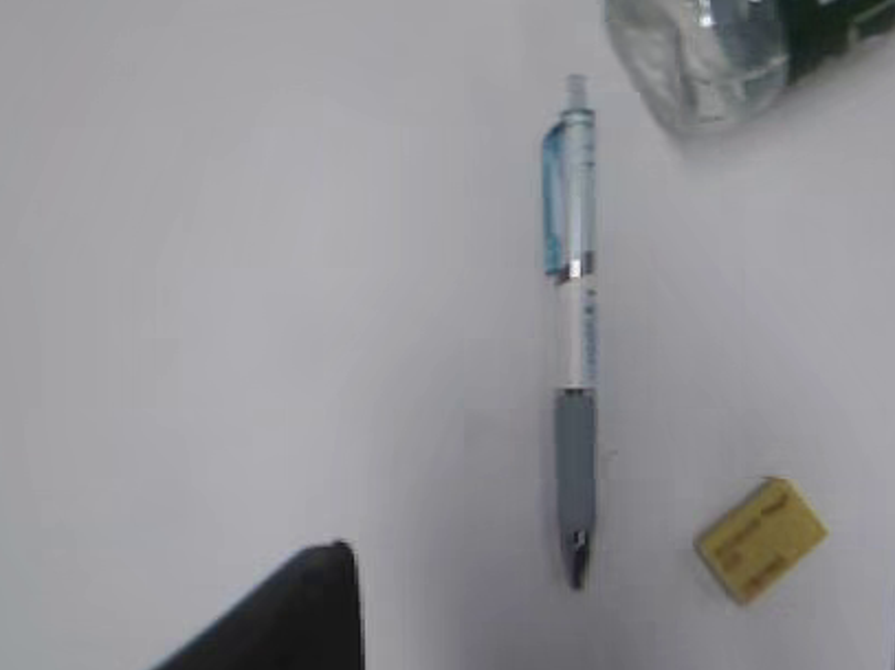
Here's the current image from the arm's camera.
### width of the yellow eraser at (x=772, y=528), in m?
Around 0.022 m across.

